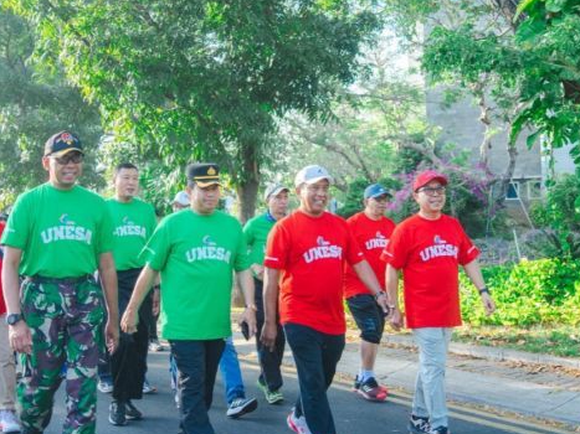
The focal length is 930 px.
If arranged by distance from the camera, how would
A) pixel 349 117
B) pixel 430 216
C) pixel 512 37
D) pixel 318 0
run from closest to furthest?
pixel 430 216 → pixel 512 37 → pixel 318 0 → pixel 349 117

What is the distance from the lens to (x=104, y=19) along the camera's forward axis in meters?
13.7

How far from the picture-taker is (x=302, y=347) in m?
6.12

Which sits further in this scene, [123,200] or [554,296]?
[554,296]

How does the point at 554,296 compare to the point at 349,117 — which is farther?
the point at 349,117

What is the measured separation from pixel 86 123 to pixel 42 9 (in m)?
10.1

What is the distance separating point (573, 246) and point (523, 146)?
14.4 m

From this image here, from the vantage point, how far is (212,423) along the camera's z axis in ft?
24.7

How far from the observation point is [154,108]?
13714 millimetres

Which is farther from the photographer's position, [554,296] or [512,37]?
[554,296]

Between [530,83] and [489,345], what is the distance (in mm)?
3073

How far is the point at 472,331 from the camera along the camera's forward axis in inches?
482

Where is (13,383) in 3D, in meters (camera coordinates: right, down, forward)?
(-2.24, 1.35, 7.49)

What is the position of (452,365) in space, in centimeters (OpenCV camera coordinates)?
(179, 164, 1028)

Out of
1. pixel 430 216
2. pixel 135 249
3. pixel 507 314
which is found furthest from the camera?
pixel 507 314

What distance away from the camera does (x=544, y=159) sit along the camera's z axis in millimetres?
26448

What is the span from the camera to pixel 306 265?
6.23 metres

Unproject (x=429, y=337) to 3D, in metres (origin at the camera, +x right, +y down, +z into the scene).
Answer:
(0.98, 0.85, 6.56)

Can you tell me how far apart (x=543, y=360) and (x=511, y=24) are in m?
5.41

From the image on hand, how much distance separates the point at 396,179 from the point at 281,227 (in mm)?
19747

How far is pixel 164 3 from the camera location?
13474 millimetres

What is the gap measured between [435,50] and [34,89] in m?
15.8

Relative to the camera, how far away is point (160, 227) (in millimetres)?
5904
